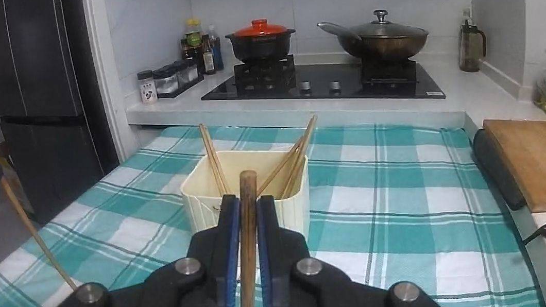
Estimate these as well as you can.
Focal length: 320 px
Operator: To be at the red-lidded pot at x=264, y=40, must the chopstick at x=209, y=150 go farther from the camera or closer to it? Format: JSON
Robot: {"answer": "farther"}
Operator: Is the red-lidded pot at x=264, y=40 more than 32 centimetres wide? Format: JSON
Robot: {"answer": false}
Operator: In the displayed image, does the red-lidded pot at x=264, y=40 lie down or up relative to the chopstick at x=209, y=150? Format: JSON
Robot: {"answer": "up"}
